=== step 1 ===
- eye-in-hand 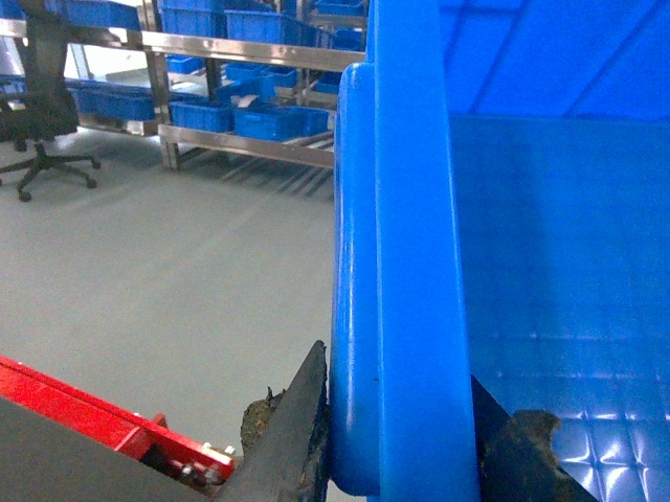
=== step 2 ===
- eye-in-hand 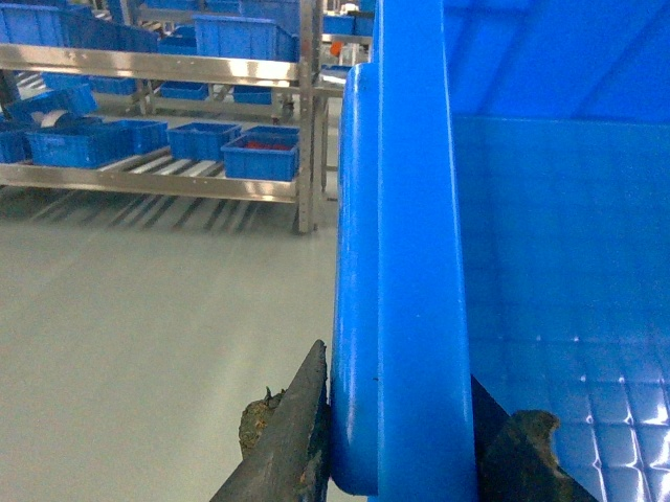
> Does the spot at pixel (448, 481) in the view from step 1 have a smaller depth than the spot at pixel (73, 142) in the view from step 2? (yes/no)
Yes
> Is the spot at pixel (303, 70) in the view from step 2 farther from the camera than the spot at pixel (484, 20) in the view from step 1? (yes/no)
Yes
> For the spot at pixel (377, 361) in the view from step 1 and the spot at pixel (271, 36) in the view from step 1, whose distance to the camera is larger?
The spot at pixel (271, 36) in the view from step 1
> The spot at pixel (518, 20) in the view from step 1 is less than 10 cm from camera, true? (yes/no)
No
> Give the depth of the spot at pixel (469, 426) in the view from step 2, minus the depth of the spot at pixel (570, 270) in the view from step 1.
-18.5 cm
